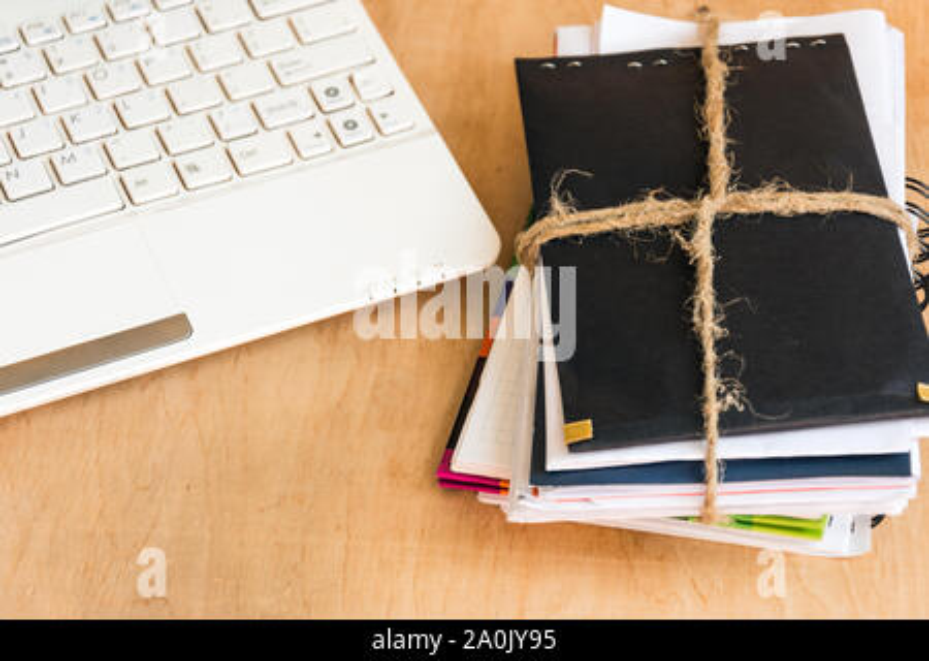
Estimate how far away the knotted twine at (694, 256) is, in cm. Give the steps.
Edges: (710, 19), (710, 513)
Actual span: about 15.6 cm
Span in pixels = 513 - 19 = 494 px
Focal length: about 2130 px
Depth = focal length * actual span / span in pixels = 2130 * 15.6 / 494 = 67.3 cm
